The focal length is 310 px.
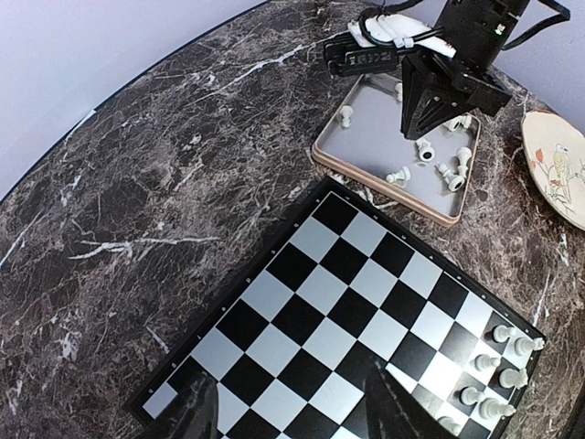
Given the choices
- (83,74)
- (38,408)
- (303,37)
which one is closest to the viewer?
(38,408)

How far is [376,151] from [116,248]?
0.959 ft

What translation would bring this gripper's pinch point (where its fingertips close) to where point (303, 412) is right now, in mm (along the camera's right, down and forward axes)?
(12, 93, 117)

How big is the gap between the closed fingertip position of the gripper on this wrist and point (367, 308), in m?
0.165

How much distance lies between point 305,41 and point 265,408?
0.465 m

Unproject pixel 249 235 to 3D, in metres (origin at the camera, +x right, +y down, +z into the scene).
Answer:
(-0.032, 0.014, 0.290)

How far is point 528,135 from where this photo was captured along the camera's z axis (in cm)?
32.4

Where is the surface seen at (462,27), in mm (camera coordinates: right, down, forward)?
(131, -142, 175)

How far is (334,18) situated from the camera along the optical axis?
453 mm

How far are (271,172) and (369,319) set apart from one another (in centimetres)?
17.3

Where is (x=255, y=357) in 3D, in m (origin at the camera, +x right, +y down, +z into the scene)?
(-0.023, 0.106, 0.228)

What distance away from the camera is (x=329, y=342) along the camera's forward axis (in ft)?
0.762

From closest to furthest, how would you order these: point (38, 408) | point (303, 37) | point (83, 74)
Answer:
point (38, 408)
point (83, 74)
point (303, 37)

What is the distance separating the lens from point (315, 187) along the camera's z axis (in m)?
0.292

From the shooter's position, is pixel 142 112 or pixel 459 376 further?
pixel 142 112

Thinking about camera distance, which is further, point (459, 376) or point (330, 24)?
point (330, 24)

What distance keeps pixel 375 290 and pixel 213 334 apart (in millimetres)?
137

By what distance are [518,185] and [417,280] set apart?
20.8cm

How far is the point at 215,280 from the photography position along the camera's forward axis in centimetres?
27.3

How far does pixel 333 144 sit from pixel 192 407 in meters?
0.303

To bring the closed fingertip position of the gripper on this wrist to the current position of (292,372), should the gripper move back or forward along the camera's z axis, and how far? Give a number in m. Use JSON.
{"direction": "forward", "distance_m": 0.130}

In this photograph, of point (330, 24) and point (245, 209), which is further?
point (330, 24)

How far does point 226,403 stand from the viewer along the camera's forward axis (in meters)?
0.213

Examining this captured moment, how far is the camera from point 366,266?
0.258 meters

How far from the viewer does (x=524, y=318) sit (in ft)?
0.759

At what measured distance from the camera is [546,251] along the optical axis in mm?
275

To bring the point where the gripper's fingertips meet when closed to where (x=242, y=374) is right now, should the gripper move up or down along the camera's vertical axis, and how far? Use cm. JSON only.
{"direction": "down", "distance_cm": 6.5}
